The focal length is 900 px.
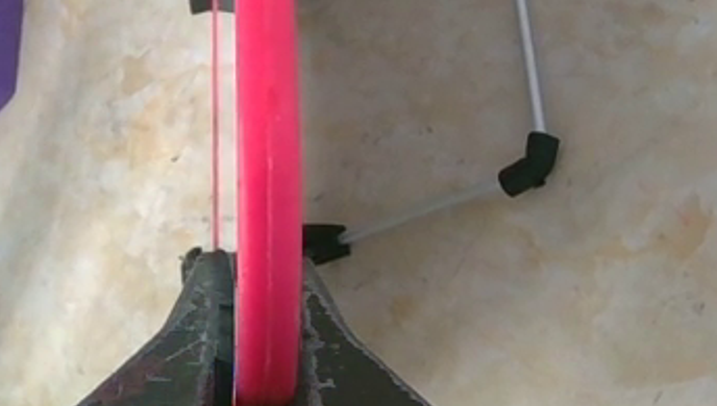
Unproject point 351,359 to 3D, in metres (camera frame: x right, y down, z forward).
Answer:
(-0.001, 0.017, 0.101)

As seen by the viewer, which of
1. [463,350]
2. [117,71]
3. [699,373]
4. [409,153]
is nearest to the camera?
[699,373]

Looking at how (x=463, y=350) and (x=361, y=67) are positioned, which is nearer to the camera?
(x=463, y=350)

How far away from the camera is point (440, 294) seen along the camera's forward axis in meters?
0.34

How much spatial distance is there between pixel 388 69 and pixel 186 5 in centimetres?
17.5

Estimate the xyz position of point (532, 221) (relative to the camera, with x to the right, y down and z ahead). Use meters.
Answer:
(0.060, 0.006, 0.322)

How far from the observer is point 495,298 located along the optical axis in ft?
1.07

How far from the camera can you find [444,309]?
1.113ft

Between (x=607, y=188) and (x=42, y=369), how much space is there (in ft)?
1.21

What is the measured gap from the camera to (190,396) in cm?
8.9

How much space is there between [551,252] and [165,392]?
0.24 metres

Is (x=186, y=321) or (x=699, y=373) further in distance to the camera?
(x=699, y=373)

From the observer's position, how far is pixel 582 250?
306mm

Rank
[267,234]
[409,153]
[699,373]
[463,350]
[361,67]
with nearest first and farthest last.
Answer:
1. [267,234]
2. [699,373]
3. [463,350]
4. [409,153]
5. [361,67]

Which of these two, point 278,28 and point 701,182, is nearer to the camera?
point 278,28

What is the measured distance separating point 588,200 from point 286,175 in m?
0.23

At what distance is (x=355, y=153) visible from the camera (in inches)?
15.35

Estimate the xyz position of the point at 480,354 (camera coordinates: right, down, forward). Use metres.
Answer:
(0.042, 0.053, 0.325)

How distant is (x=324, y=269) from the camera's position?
1.271 feet

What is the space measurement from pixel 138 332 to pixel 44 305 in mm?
110

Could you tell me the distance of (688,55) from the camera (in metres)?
0.29

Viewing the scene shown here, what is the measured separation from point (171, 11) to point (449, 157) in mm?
239

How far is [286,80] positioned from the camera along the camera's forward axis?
9.4 centimetres
